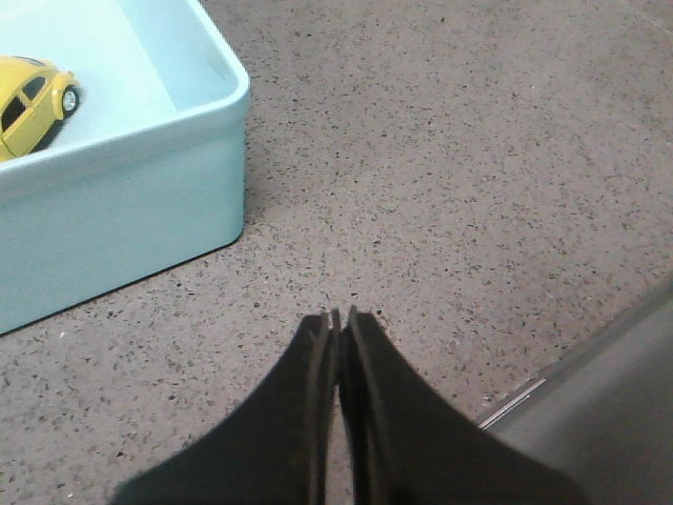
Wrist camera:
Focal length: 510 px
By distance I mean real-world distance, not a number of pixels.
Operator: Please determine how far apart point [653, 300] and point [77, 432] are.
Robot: ~28.1 cm
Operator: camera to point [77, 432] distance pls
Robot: ~21.6 cm
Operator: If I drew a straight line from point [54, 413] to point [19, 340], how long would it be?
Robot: ~4.1 cm
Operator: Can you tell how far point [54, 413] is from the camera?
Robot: ~22.0 cm
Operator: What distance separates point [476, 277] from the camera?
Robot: ~27.1 cm
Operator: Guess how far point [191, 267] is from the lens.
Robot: ~26.4 cm
